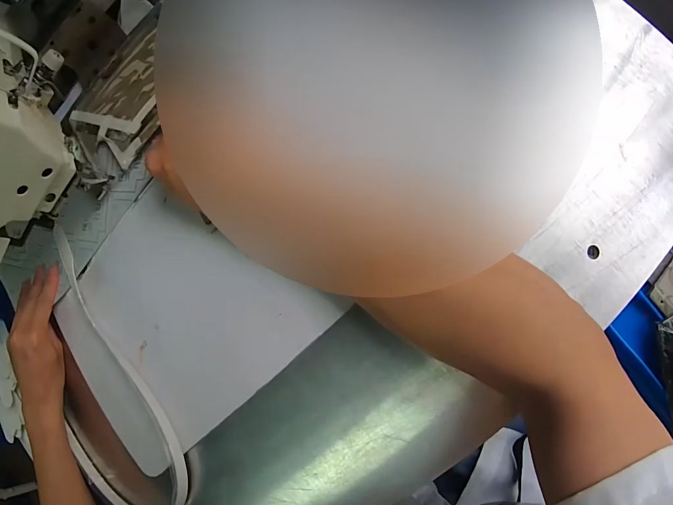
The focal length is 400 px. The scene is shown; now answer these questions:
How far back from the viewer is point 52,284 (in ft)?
1.247

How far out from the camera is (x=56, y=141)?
0.852 feet

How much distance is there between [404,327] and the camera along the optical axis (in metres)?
0.239

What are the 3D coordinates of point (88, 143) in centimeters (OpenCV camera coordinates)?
(-26.9, -11.7, 36.7)

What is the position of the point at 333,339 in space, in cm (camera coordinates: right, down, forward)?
(-0.4, 9.9, 45.5)

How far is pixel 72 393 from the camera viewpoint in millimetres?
388

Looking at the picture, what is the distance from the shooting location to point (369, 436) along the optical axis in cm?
48.5

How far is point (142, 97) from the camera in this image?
0.351 m

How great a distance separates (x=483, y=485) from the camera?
417 millimetres

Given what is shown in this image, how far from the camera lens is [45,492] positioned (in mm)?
285

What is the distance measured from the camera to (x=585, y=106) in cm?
53.3

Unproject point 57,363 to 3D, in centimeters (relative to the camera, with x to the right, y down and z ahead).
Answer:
(-31.4, 12.6, 36.1)
